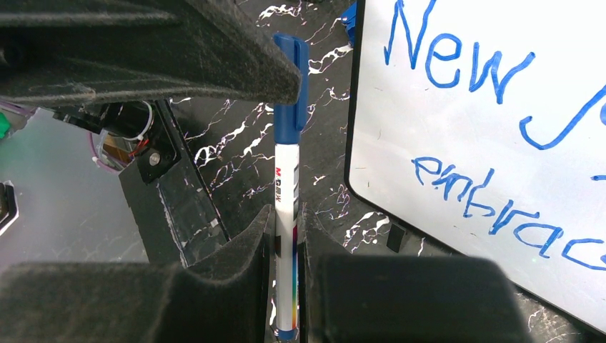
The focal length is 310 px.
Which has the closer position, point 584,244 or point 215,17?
point 215,17

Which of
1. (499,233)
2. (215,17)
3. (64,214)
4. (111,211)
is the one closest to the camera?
(215,17)

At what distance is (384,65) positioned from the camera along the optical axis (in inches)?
7.99

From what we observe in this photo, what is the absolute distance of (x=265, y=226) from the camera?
0.111m

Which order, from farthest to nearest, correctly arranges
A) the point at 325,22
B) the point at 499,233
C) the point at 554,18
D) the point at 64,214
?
the point at 64,214 > the point at 325,22 > the point at 499,233 > the point at 554,18

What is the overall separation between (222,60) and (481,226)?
8.69 inches

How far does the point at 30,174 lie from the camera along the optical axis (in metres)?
0.585

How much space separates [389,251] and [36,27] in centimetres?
29.3

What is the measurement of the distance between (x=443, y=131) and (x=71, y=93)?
195mm

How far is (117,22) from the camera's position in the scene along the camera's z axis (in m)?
0.070

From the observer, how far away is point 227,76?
0.082 metres

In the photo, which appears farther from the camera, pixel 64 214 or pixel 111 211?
pixel 64 214

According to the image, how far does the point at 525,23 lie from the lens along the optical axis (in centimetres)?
14.2

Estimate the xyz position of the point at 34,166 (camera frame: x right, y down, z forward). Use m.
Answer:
(-0.514, -0.015, 0.586)

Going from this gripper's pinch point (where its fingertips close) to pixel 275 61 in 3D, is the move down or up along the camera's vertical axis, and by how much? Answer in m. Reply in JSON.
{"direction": "up", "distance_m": 0.046}

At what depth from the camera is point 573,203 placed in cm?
17.3

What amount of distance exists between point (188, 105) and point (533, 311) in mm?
467

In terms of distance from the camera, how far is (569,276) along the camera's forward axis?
0.660ft

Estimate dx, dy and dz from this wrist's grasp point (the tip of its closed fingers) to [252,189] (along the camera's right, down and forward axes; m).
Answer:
(-0.054, 0.000, 0.230)

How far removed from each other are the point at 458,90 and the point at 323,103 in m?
0.205

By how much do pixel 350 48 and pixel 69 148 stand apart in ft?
1.712

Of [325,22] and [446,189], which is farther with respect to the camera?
[325,22]

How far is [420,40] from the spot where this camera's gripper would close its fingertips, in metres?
0.125

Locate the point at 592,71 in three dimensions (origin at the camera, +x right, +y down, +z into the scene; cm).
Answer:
(12.8, -4.6, 13.6)

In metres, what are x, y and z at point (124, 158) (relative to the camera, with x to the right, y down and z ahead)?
(-0.282, -0.026, 0.486)

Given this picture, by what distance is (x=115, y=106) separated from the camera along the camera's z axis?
409 millimetres

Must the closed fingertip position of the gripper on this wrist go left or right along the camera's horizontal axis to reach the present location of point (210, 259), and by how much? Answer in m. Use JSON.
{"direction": "left", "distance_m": 0.017}
